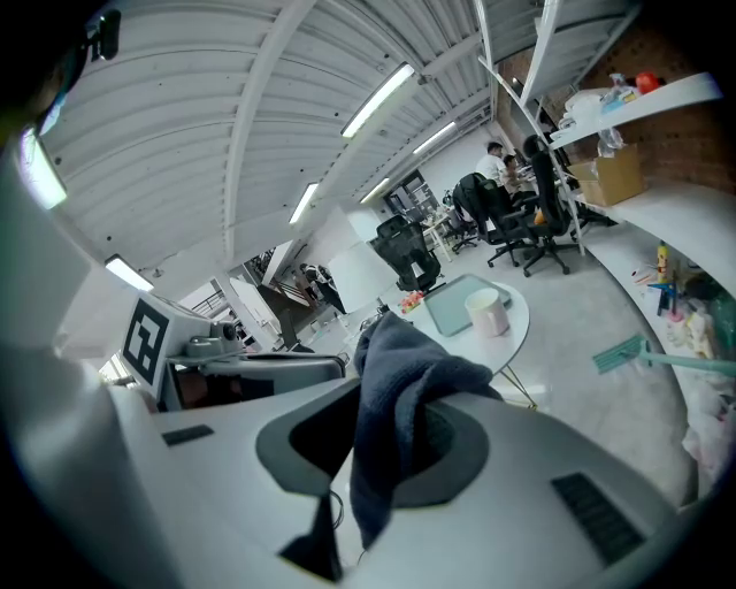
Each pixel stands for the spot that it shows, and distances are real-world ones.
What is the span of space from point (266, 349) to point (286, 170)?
3.509m

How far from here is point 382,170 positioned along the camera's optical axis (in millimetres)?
4316

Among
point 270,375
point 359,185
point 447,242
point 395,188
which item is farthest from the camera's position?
point 395,188

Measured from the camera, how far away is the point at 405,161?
4272mm

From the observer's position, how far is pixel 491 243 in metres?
1.767

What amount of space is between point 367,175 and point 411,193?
1.844 metres

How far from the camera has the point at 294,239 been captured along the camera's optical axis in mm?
4601

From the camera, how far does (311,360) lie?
128 millimetres

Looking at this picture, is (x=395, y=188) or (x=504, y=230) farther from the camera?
(x=395, y=188)

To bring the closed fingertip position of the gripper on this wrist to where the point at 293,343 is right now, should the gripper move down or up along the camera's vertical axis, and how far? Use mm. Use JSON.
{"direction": "down", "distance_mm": 490}

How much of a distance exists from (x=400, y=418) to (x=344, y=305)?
1.616 ft

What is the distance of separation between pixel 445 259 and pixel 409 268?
6.575 feet

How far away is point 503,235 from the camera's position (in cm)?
157.9

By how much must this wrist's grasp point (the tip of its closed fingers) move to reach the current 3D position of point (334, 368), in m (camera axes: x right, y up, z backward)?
(-0.024, -0.006, -0.022)

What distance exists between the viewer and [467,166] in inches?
163.09

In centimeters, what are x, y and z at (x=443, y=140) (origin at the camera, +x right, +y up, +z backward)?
(206.5, 451.7, -395.9)

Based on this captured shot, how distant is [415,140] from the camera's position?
3479mm

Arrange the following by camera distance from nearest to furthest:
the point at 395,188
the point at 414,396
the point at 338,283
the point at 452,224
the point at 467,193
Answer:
1. the point at 414,396
2. the point at 338,283
3. the point at 467,193
4. the point at 452,224
5. the point at 395,188

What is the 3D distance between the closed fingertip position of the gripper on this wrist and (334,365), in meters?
0.034

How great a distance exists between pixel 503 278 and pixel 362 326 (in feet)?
5.092

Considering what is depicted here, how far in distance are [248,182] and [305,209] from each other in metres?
1.836

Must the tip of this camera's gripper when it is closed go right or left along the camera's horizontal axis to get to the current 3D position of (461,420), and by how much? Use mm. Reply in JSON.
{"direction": "right", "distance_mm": 41}

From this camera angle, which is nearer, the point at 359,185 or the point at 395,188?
the point at 359,185

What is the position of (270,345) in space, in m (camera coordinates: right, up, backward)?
(-2.280, -1.163, -3.454)

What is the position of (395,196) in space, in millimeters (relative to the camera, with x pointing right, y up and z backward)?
(720, 3256, -5351)

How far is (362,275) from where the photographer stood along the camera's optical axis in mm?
498

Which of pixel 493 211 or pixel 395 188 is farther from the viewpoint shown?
pixel 395 188
